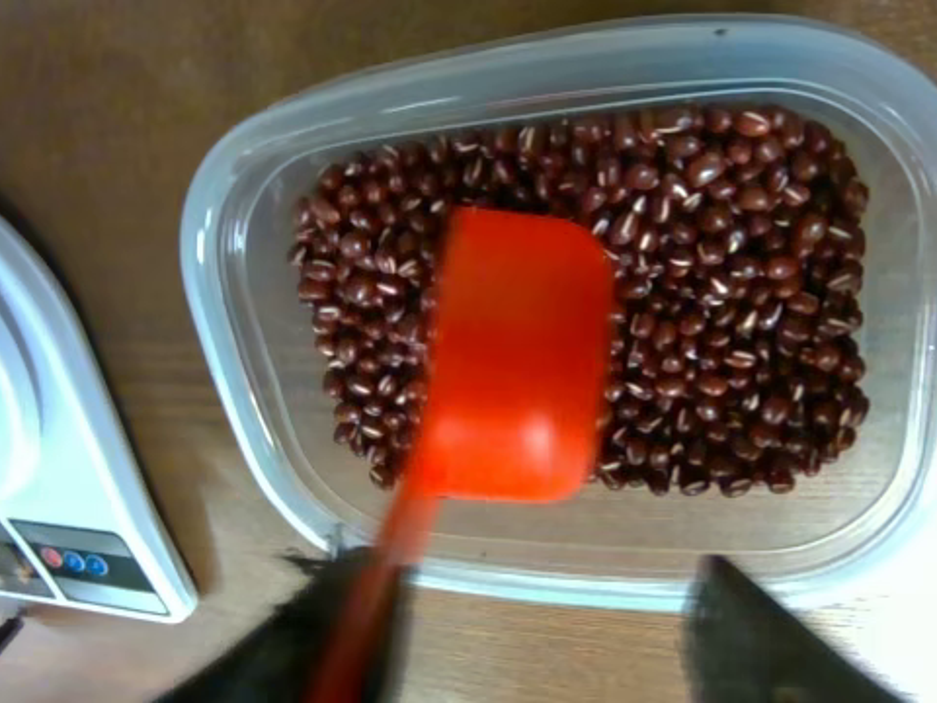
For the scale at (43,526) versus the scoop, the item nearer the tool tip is the scoop.
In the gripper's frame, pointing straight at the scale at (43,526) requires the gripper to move down.
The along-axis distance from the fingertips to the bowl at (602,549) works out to 47 millimetres.
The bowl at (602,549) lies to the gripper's right.
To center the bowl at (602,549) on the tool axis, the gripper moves 14 millimetres to the right and 36 millimetres down.
